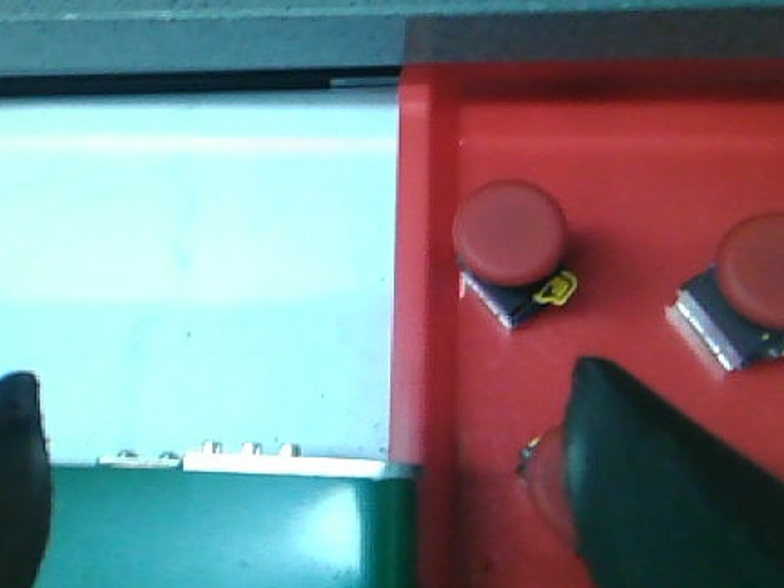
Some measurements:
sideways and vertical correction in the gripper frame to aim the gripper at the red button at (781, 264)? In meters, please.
0.147m right / 0.051m down
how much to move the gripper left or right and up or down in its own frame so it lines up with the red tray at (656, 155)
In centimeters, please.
14.4cm right / 4.8cm down
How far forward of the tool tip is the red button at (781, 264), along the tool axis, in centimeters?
16.1cm
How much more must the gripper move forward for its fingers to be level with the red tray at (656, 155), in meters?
0.262m
